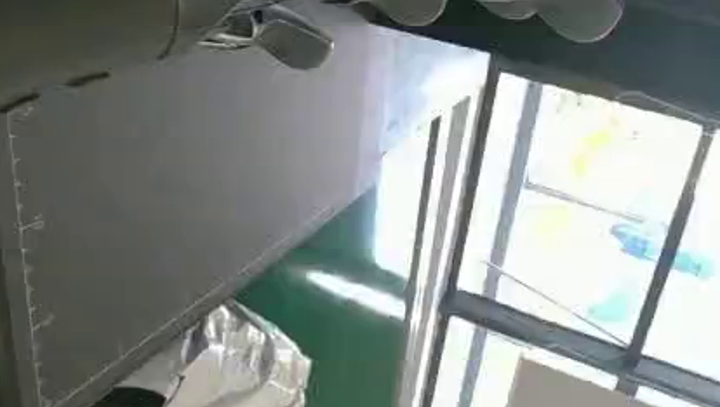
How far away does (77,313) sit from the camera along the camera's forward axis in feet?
1.15

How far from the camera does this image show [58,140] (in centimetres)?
30.9

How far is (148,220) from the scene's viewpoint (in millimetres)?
377

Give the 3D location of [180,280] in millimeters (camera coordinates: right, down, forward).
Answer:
(-96, 42, 415)

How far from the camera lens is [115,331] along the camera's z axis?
0.38 m

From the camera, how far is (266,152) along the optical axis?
18.25 inches

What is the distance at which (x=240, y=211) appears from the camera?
454 mm

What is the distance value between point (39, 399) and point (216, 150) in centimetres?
14.9

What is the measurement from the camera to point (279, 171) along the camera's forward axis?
1.585 feet

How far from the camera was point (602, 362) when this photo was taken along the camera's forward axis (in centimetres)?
344.7

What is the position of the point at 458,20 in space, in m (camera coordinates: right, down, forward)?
(0.067, -0.123, 0.496)

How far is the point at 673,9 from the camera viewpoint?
43.8 centimetres

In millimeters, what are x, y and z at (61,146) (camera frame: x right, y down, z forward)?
(-119, -23, 312)
